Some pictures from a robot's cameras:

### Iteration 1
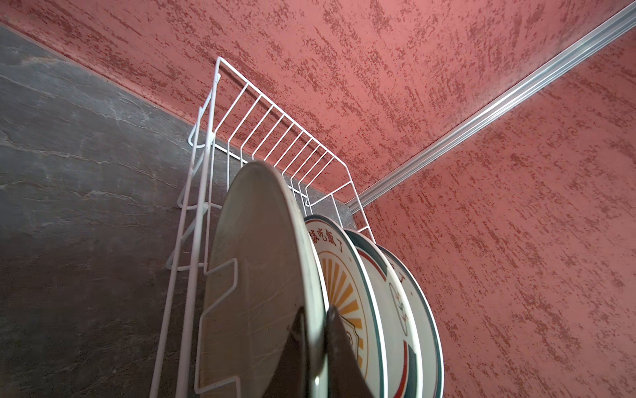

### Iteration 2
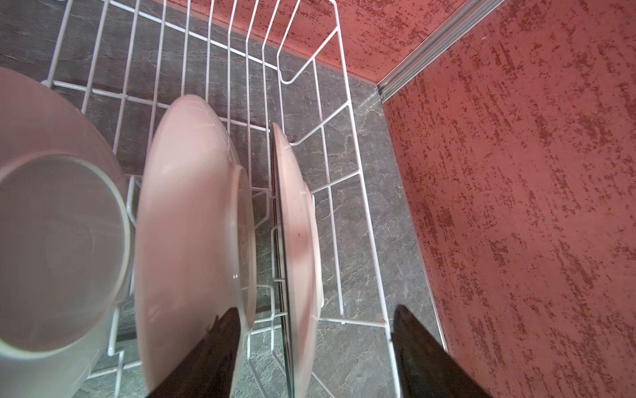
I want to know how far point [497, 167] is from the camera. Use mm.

406 mm

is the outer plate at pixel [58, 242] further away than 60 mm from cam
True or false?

true

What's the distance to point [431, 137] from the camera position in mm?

508 mm

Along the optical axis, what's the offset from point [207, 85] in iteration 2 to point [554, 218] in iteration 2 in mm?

53 mm

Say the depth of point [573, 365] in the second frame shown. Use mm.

333 mm

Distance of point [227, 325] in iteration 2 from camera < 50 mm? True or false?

false

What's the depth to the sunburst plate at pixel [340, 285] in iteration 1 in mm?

194 mm

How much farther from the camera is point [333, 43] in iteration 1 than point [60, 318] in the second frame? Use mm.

238 mm

